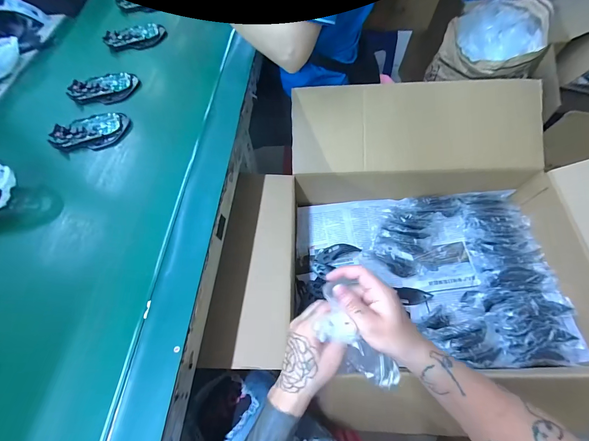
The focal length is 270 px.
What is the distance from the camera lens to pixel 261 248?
46.1 cm

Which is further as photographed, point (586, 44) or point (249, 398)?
point (586, 44)

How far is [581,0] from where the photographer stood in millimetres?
1140

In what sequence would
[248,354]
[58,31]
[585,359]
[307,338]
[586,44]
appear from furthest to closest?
1. [586,44]
2. [58,31]
3. [585,359]
4. [248,354]
5. [307,338]

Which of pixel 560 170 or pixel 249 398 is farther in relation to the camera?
pixel 560 170

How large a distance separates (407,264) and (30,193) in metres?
0.656

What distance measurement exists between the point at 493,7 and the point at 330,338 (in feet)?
4.096

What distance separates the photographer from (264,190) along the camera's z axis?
0.521m

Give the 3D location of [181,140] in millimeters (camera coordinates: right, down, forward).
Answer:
(-222, -156, 519)

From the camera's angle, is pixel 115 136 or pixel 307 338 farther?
pixel 115 136

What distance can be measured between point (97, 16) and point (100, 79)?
259 mm

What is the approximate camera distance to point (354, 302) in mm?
318

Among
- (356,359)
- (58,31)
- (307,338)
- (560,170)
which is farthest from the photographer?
(58,31)

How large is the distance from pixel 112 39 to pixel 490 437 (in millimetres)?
845

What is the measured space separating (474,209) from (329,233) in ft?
1.054

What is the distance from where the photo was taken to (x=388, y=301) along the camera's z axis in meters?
0.309

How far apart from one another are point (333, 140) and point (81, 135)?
1.418 ft

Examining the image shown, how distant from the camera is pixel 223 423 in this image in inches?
14.97

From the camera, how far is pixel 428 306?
54.8 centimetres

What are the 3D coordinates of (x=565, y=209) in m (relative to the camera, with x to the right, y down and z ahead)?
(0.491, -0.020, 0.490)

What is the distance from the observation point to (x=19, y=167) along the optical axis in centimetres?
39.9

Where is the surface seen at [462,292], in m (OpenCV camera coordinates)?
(0.343, 0.146, 0.546)

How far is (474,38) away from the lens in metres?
0.875
